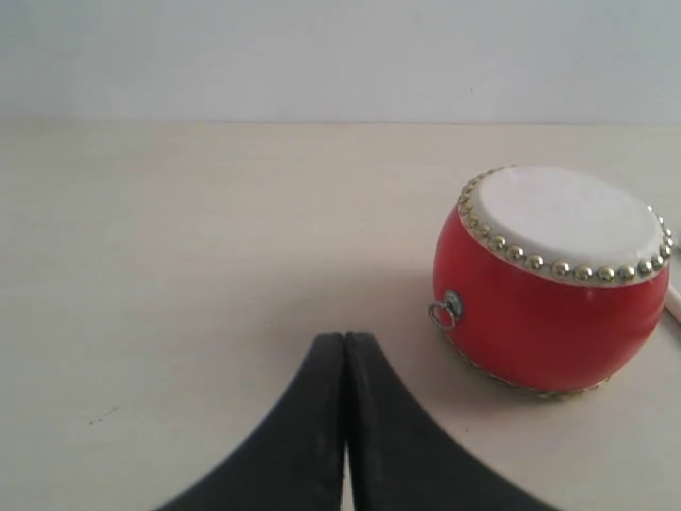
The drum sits 198 millimetres from the gripper's fingertips.
